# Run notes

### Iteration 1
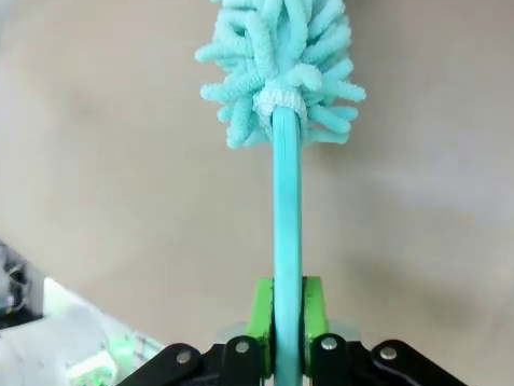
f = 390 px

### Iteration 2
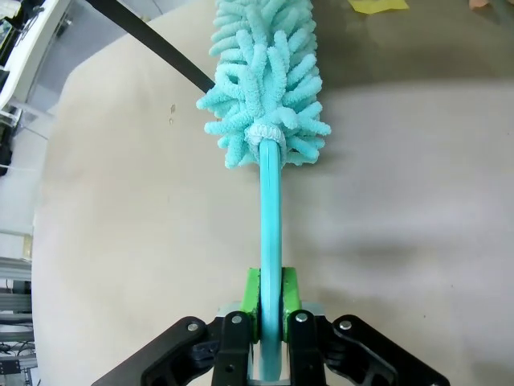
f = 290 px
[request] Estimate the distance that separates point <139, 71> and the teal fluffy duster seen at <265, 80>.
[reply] roughly 0.252 meters
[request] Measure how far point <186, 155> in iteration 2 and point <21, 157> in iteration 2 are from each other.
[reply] roughly 3.715 meters
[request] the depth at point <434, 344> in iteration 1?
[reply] roughly 0.260 meters
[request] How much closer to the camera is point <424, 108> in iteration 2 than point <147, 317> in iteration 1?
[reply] 0.201 meters
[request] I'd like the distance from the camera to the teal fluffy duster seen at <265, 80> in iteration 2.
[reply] roughly 0.139 meters
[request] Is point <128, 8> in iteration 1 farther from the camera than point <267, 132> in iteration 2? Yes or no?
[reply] yes
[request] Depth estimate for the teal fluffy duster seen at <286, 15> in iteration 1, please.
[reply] roughly 0.141 meters
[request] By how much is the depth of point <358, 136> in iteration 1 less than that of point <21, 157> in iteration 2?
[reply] 2.390 meters
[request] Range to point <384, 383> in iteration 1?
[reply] roughly 0.092 meters
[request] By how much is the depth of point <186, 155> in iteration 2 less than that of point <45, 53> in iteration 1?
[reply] 0.202 meters
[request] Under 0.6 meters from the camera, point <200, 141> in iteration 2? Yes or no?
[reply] yes
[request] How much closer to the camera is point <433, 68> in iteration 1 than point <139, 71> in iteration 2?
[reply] 0.055 meters
